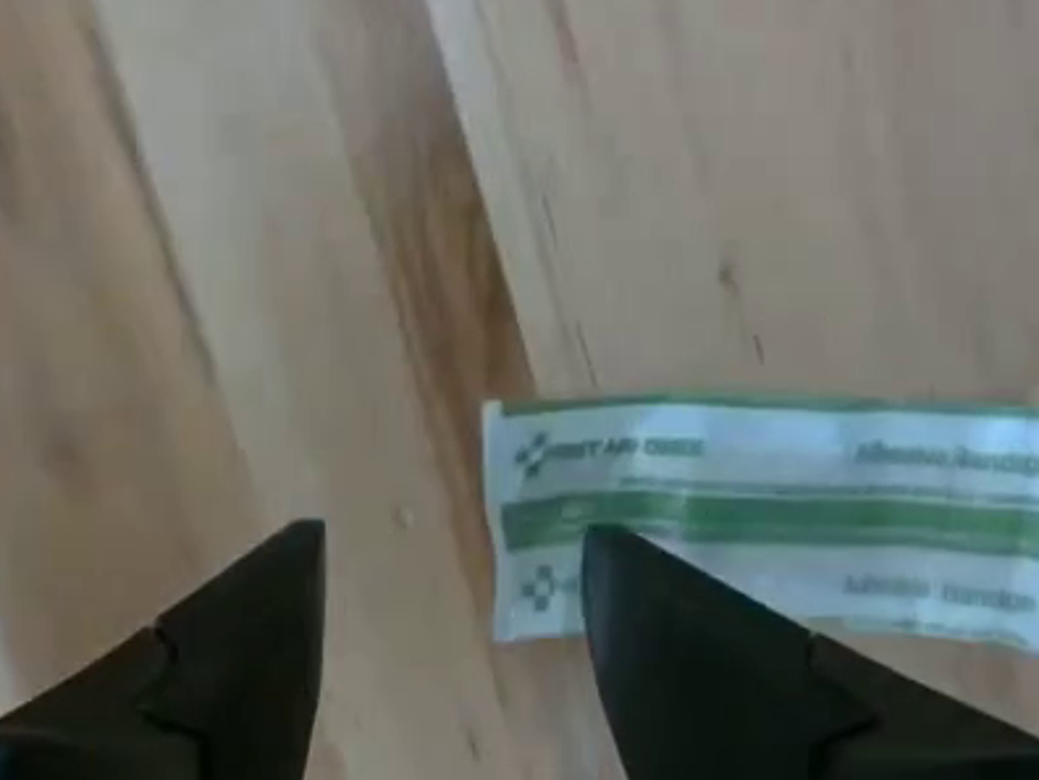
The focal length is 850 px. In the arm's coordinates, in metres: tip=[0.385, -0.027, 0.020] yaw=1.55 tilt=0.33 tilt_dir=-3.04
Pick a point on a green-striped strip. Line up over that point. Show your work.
Green-striped strip: at (688, 518)
Going straight down, the gripper lands at: (467, 554)
Gap right in the picture ≈ 0.032 m
Gap up in the picture ≈ 0.006 m
Picture right, in the arm's axes = (cos(yaw), sin(yaw)) = (cos(1.55), sin(1.55)) = (0.021, 1.000)
Picture up, in the arm's axes = (-sin(yaw), cos(yaw)) = (-1.000, 0.021)
Move = gap right · picture right + gap up · picture up = 0.032 · (0.021, 1.000) + 0.006 · (-1.000, 0.021) = (-0.005, 0.032) m
New position = tip + move = (0.385, -0.027) + (-0.005, 0.032) = (0.380, 0.005) m
Length of the move = √((-0.005)² + 0.032²) = 0.032 m
Lined up before the move (within 0.02 m)? 0.032 ≥ 0.02, so no
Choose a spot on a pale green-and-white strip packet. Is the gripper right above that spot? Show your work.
Pale green-and-white strip packet: at (893, 518)
Going straight down, the gripper lands at: (467, 554)
Gap right in the picture ≈ 0.062 m
Gap up in the picture ≈ 0.005 m
Picture right, in the arm's axes = (cos(yaw), sin(yaw)) = (cos(1.55), sin(1.55)) = (0.021, 1.000)
Picture up, in the arm's axes = (-sin(yaw), cos(yaw)) = (-1.000, 0.021)
Move = gap right · picture right + gap up · picture up = 0.062 · (0.021, 1.000) + 0.005 · (-1.000, 0.021) = (-0.004, 0.062) m
New position = tip + move = (0.385, -0.027) + (-0.004, 0.062) = (0.381, 0.035) m
Length of the move = √((-0.004)² + 0.062²) = 0.062 m
Lined up (within 0.02 m)? 0.062 ≥ 0.02, so no
